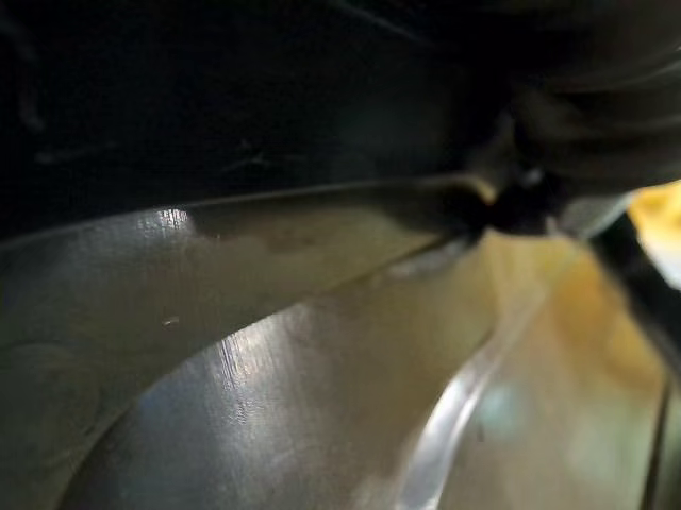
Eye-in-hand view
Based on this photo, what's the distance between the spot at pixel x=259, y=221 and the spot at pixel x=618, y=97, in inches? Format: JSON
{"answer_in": 3}
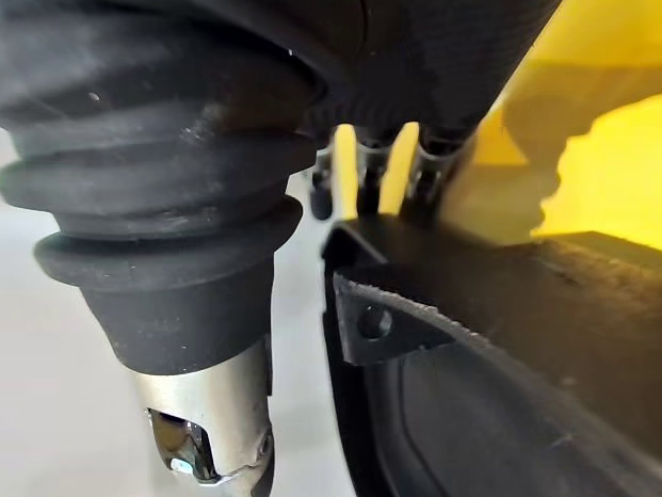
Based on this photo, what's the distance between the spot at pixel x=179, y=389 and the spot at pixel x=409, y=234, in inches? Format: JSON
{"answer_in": 5}
